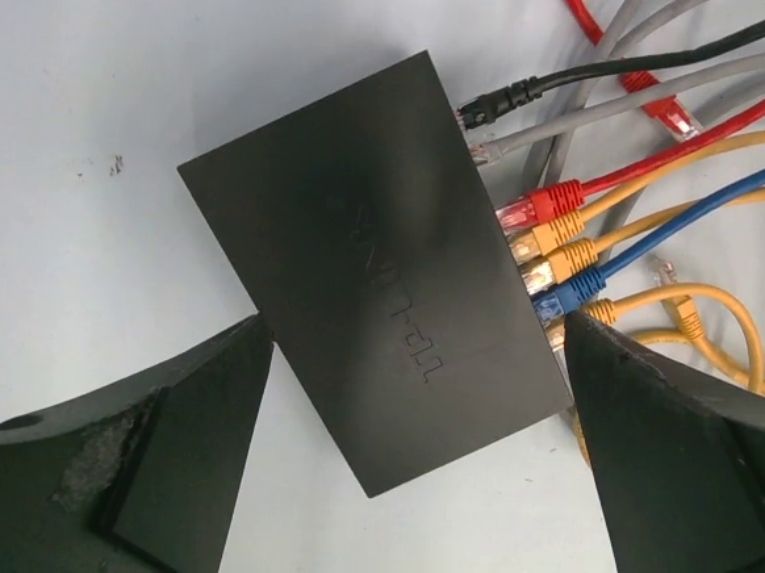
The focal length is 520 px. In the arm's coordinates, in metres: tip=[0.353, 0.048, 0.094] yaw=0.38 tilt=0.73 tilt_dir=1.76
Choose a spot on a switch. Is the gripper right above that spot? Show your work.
Switch: pixel (379, 272)
Where the gripper would land: (395, 288)
Offset right in the picture ~ -0.006 m
Offset up in the picture ~ 0.007 m
Picture right, in the arm's axes = (cos(yaw), sin(yaw)) = (cos(0.38), sin(0.38)) = (0.929, 0.371)
Picture up, in the arm's axes = (-sin(yaw), cos(yaw)) = (-0.371, 0.929)
Move = offset right * picture right + offset up * picture up = -0.006 * (0.929, 0.371) + 0.007 * (-0.371, 0.929) = (-0.008, 0.004) m
Target = tip + move = (0.353, 0.048) + (-0.008, 0.004) = (0.345, 0.052) m
Length of the move = sqrt((-0.008)**2 + 0.004**2) = 0.009 m
Lined up (within 0.02 m)? 0.009 < 0.02, so yes
